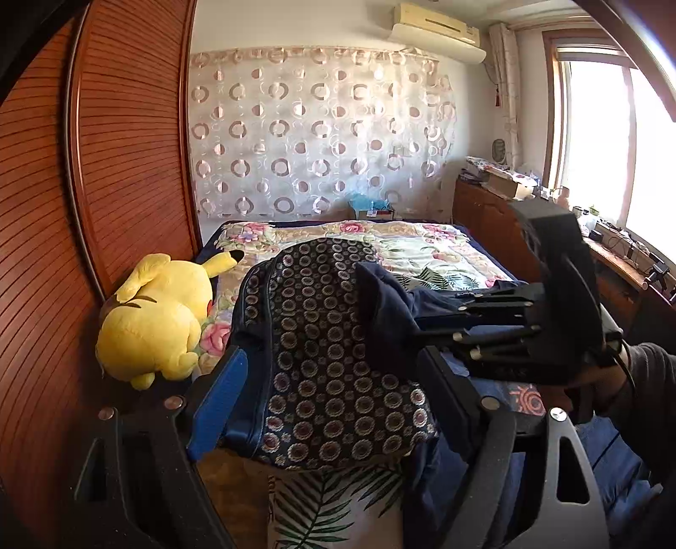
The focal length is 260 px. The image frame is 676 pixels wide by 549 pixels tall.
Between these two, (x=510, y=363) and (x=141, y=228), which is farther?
(x=141, y=228)

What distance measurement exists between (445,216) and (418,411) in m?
2.374

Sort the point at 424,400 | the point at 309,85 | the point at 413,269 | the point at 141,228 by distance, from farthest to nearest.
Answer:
the point at 309,85 > the point at 413,269 > the point at 141,228 > the point at 424,400

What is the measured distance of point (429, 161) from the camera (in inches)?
75.78

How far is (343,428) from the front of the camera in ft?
0.558

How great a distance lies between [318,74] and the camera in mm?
1483

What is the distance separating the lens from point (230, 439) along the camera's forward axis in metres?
0.142

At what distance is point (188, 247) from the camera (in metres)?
1.049

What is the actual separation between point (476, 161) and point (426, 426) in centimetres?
227.3

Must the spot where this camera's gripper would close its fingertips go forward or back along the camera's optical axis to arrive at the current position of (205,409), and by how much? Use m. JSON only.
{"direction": "back", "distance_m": 0.059}

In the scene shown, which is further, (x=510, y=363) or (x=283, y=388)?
(x=283, y=388)

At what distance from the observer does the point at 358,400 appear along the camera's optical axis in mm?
189

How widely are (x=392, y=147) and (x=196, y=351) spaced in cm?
198.6

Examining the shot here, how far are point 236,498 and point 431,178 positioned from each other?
2346mm

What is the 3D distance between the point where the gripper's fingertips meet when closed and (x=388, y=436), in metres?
0.094

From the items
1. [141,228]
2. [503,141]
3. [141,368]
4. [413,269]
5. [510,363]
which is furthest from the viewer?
[503,141]

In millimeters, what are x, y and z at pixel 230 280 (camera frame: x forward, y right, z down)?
(858, -351, -15)

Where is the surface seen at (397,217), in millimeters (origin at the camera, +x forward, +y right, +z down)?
(2140, 560, -574)

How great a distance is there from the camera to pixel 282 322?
0.231 metres

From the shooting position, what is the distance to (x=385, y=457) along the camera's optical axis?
0.531 ft

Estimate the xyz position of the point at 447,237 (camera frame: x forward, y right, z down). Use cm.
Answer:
(139.0, 66.8, -26.8)

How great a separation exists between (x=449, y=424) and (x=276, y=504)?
193mm

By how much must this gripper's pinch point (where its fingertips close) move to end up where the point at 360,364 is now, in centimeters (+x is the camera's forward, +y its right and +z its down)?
(8.5, 2.5, 3.4)

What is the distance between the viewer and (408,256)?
1156 mm

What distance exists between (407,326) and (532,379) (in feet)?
0.344

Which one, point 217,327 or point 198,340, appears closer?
point 198,340

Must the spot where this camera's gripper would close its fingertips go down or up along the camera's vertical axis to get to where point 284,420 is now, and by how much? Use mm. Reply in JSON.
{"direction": "down", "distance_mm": 65}
